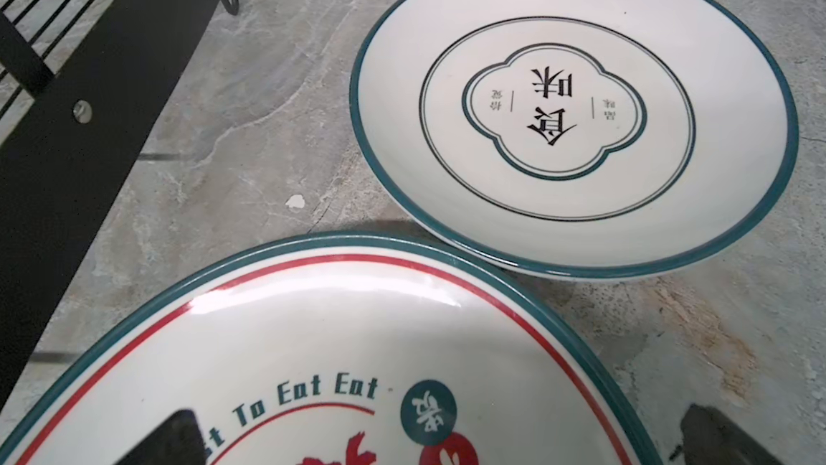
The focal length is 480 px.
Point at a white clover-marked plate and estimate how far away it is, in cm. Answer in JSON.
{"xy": [576, 124], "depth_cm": 24.2}
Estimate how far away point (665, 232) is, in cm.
20.5
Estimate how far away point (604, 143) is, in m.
0.234
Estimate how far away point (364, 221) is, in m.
0.210
